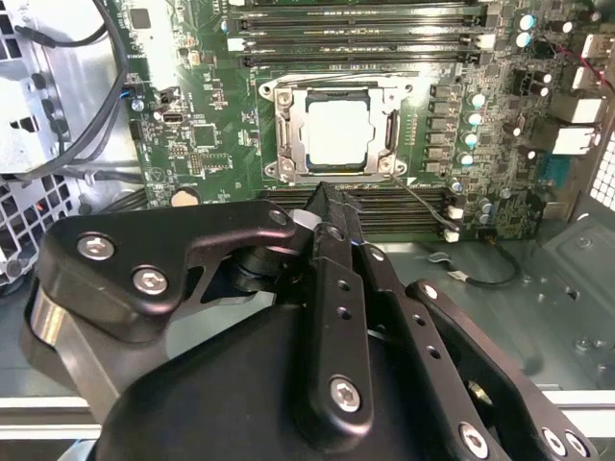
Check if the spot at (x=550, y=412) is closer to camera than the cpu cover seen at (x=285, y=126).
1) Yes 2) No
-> 1
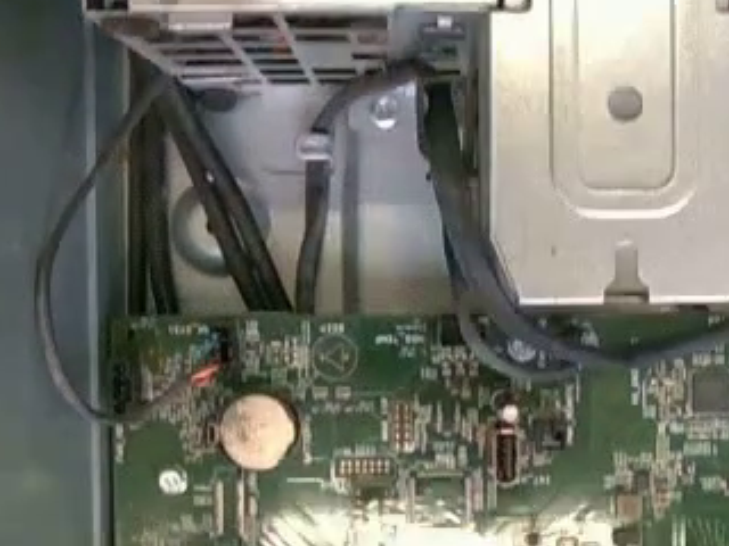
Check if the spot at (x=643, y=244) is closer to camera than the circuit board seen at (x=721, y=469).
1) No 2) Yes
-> 2
